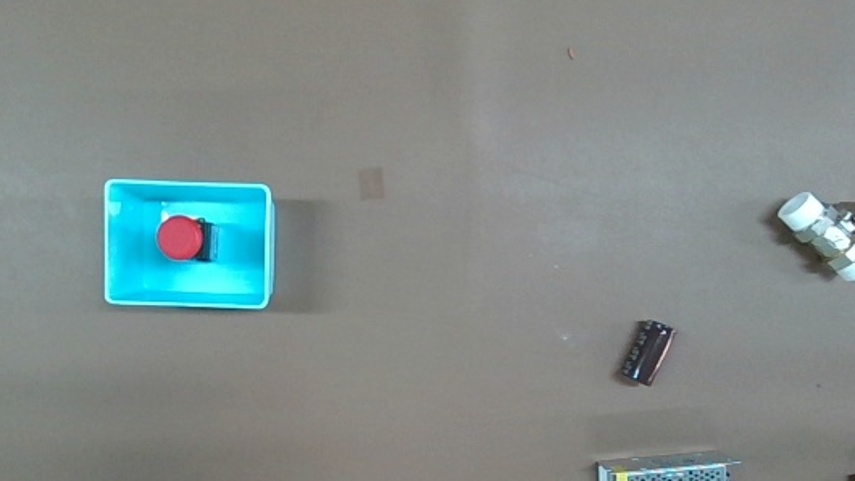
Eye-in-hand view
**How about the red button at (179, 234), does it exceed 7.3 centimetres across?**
No.

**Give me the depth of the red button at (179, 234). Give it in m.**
0.531

